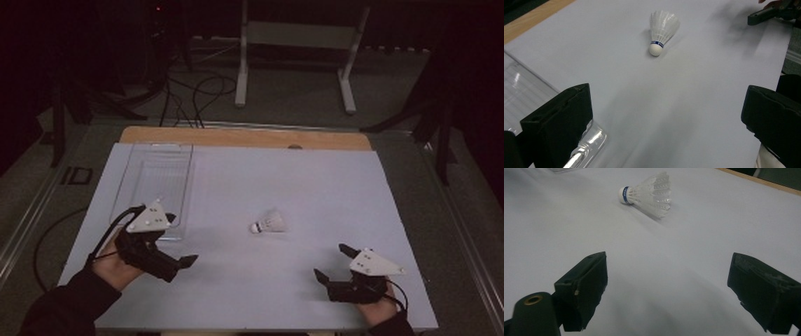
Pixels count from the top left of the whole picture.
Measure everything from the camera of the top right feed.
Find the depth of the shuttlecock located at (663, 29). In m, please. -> approximately 0.287 metres
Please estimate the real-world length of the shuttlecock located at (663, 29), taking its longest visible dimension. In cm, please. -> approximately 6.8 centimetres
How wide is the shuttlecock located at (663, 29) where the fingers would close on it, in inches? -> approximately 1.9 inches
